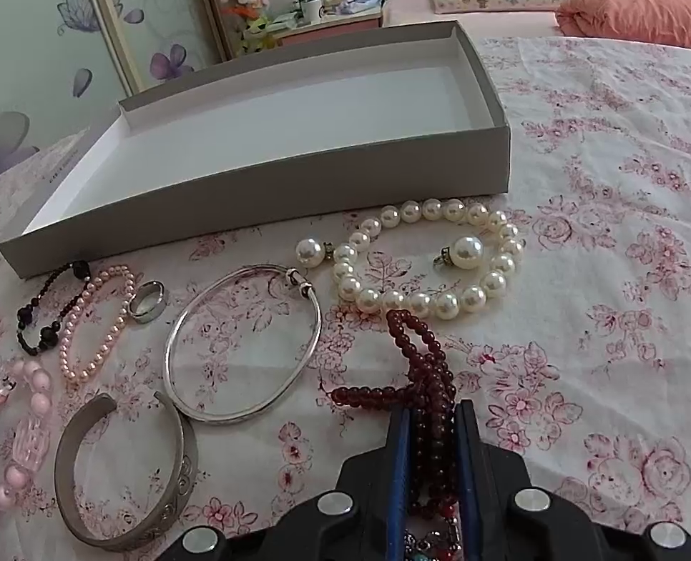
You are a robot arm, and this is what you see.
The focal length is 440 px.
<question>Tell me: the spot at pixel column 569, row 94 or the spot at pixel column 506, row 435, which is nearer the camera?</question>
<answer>spot at pixel column 506, row 435</answer>
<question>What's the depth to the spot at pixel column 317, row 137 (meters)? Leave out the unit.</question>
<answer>0.267</answer>
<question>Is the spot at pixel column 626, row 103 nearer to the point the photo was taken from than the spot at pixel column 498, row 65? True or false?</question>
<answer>true</answer>
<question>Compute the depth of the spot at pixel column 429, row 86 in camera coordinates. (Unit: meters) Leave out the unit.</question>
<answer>0.289</answer>
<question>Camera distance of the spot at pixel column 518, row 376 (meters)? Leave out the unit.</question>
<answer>0.129</answer>
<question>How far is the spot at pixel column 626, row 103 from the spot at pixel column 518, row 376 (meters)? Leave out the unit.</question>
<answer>0.225</answer>
